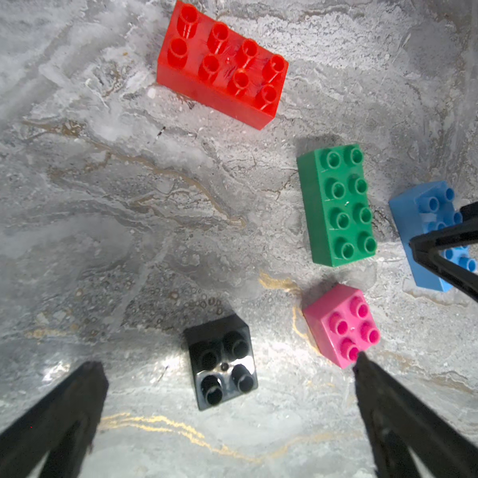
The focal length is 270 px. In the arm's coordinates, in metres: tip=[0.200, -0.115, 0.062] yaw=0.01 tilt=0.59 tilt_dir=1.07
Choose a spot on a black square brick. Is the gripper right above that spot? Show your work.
Black square brick: at (220, 360)
Going straight down, the gripper lands at: (209, 344)
Offset right in the image ≈ 0.006 m
Offset up in the image ≈ -0.008 m
Image right, in the arm's axes = (cos(yaw), sin(yaw)) = (cos(0.01), sin(0.01)) = (1.000, 0.010)
Image up, in the arm's axes = (-sin(yaw), cos(yaw)) = (-0.010, 1.000)
Move = offset right × image right + offset up × image up = 0.006 × (1.000, 0.010) + (-0.008) × (-0.010, 1.000) = (0.006, -0.008) m
Target = tip + move = (0.200, -0.115) + (0.006, -0.008) = (0.206, -0.123) m
Distance to move = √(0.006² + (-0.008)²) = 0.010 m
Lined up (within 0.02 m)? 0.010 < 0.02, so yes
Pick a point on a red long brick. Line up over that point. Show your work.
Red long brick: at (220, 61)
Going straight down, the gripper lands at: (209, 344)
Offset right in the image ≈ 0.007 m
Offset up in the image ≈ 0.131 m
Image right, in the arm's axes = (cos(yaw), sin(yaw)) = (cos(0.01), sin(0.01)) = (1.000, 0.010)
Image up, in the arm's axes = (-sin(yaw), cos(yaw)) = (-0.010, 1.000)
Move = offset right × image right + offset up × image up = 0.007 × (1.000, 0.010) + 0.131 × (-0.010, 1.000) = (0.006, 0.131) m
Target = tip + move = (0.200, -0.115) + (0.006, 0.131) = (0.206, 0.016) m
Distance to move = √(0.006² + 0.131²) = 0.131 m
Lined up before moving (within 0.02 m)? 0.131 ≥ 0.02, so no
